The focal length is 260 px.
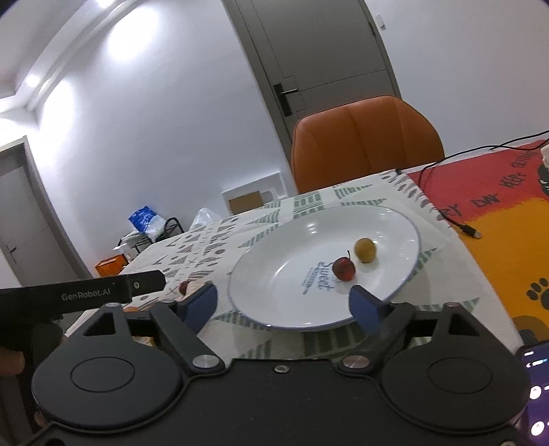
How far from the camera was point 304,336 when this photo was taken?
8.72 inches

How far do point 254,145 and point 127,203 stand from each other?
4.219ft

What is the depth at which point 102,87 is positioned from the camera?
154.6 centimetres

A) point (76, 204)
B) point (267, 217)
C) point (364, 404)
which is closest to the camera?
point (364, 404)

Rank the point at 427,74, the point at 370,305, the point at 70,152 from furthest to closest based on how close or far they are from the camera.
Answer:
the point at 70,152, the point at 427,74, the point at 370,305

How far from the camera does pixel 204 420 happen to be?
1.47 inches

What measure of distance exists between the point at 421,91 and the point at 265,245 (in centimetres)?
137.5

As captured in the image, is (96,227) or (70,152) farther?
(96,227)

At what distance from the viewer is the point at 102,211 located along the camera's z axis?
6.778 feet

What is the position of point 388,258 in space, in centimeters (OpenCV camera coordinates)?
(11.4, 3.4, 25.7)

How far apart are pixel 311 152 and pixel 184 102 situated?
1360mm

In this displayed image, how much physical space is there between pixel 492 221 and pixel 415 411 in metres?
0.33

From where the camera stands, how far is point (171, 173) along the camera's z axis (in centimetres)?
184.9

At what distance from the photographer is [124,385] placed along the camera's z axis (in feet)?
0.13

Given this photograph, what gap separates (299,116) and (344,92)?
347 mm

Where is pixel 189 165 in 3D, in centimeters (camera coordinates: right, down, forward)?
(-69.5, -46.4, 181.0)

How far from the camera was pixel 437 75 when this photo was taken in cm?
88.9

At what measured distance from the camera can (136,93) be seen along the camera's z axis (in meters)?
1.58

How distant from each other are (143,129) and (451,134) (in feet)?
6.82

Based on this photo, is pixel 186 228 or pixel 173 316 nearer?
pixel 173 316

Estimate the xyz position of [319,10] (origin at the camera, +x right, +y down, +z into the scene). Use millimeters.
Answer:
(249, -1448, 1245)

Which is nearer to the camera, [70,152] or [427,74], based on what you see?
[427,74]

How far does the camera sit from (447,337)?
5.9cm
